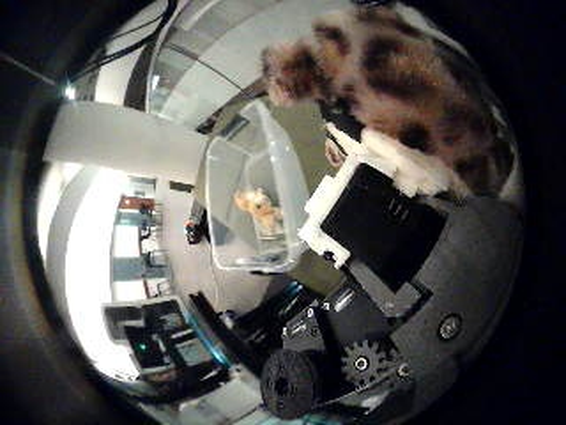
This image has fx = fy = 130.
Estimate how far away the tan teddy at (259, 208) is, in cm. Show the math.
Physical size ≈ 18.8 cm
Edges: (246, 192), (279, 233)
Apparent size = √((279 - 246)² + (233 - 192)²) = 53 px
Depth = focal length × physical size / apparent size = 130 × 18.8 / 53 = 46.1 cm
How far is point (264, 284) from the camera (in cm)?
107.8
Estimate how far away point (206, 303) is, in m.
0.30
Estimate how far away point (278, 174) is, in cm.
25.3
